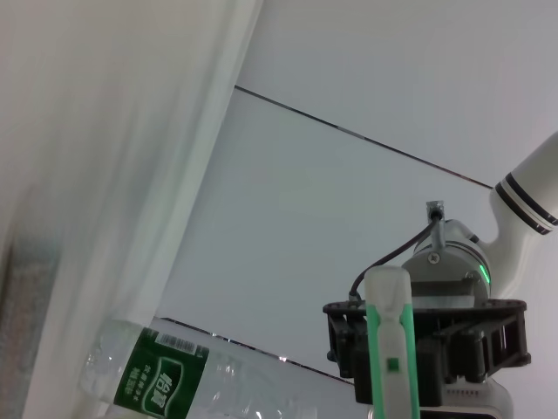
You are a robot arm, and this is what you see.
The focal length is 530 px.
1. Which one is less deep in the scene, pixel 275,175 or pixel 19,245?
pixel 19,245
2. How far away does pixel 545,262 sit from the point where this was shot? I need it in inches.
33.2 in
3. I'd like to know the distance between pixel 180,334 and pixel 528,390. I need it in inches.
23.5 in
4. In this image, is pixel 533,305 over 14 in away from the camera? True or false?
true
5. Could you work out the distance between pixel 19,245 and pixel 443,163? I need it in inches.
28.1 in
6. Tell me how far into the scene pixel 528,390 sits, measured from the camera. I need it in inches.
35.7 in
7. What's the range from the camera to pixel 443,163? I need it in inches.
31.6 in
